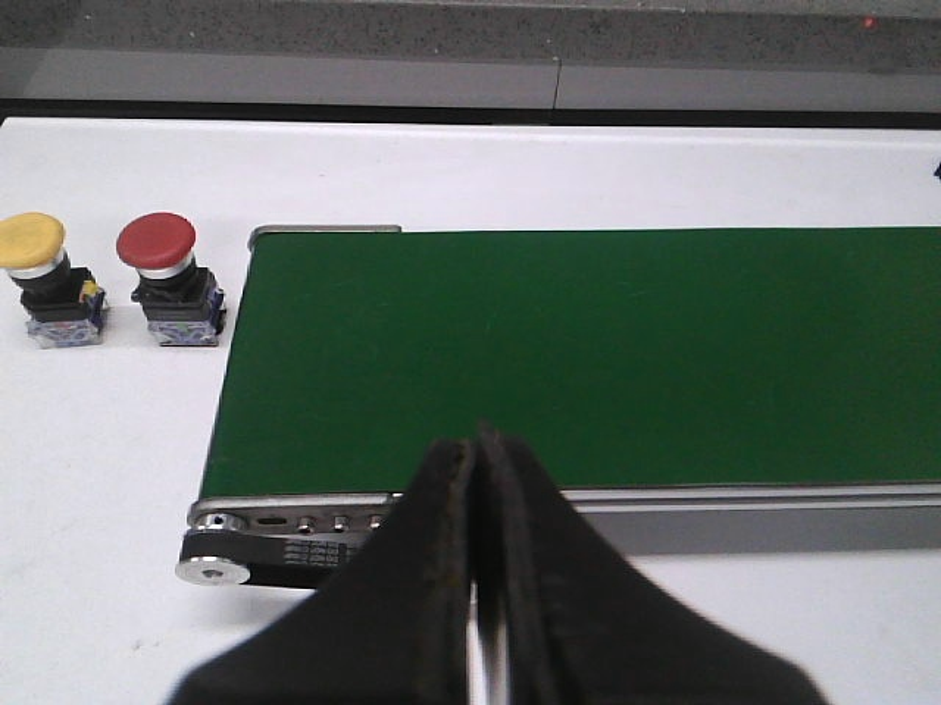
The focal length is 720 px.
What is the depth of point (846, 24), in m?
0.495
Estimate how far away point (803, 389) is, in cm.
32.6
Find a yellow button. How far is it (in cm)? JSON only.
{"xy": [31, 235], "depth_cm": 36.7}
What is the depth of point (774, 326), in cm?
34.9
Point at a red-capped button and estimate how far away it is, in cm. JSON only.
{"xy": [155, 241], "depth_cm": 36.6}
